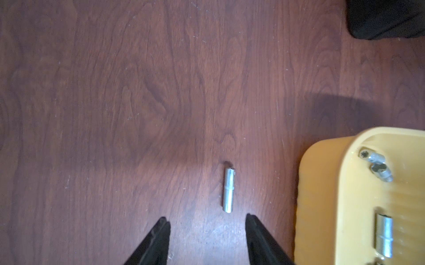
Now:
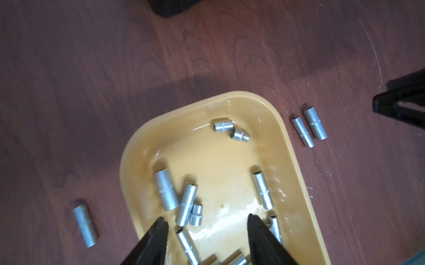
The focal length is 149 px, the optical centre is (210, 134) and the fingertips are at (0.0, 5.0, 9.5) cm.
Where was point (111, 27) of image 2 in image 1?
[309, 23]
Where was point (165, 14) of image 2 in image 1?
[356, 36]
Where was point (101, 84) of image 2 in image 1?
[283, 68]
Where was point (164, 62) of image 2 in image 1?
[338, 74]
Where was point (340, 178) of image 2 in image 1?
out of view
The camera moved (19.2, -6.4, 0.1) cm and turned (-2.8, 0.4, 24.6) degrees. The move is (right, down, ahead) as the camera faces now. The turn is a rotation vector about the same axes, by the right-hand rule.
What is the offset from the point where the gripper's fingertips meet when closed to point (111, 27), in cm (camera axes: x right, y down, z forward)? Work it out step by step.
Match in image 1: (309, 23)
Lens distortion: small
Corrected for the turn = (309, 23) rotated by (2.8, -0.4, -24.6) degrees = (253, -21)
Parallax in x = 253 − 111 = 142 px
Pixels from centre = 253 − 210 = 43 px
Depth = (focal length × move right − pixels from centre × move ahead) ÷ parallax = (149 × 19.2 − 43 × 0.1) ÷ 142 = (2860.8 − 4.3) ÷ 142 = 2856.5 ÷ 142 = 20.1 cm
Right of the camera ≈ -13.3 cm
Down from the camera ≈ -13.6 cm
From the fingertips = (right, down, depth) − fingertips = (-13.3, -13.6, 20.1) − (0.0, 5.0, 9.5) = (-13.3, -18.6, 10.6) cm
Between the fingers? no
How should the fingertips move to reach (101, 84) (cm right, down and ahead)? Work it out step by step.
Match in image 1: (283, 68)
Lens distortion: small
Corrected for the turn = (283, 68) rotated by (2.8, -0.4, -24.6) degrees = (247, 34)
Parallax in x = 247 − 101 = 146 px
Pixels from centre = 247 − 210 = 37 px
Depth = (focal length × move right − pixels from centre × move ahead) ÷ parallax = (149 × 19.2 − 37 × 0.1) ÷ 146 = (2860.8 − 3.7) ÷ 146 = 2857.1 ÷ 146 = 19.6 cm
Right of the camera ≈ -14.4 cm
Down from the camera ≈ -6.1 cm
From the fingertips = (right, down, depth) − fingertips = (-14.4, -6.1, 19.6) − (0.0, 5.0, 9.5) = (-14.4, -11.1, 10.1) cm
Between the fingers? no
